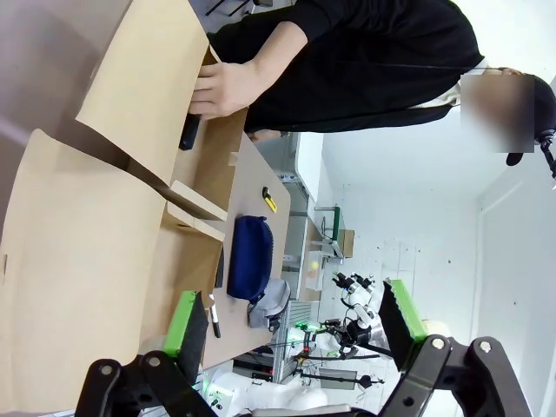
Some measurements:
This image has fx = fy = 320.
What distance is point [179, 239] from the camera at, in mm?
562

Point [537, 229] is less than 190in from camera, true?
Yep

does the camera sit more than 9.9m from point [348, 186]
Nope

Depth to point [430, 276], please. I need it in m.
3.593

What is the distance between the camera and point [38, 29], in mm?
232

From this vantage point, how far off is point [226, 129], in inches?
24.0

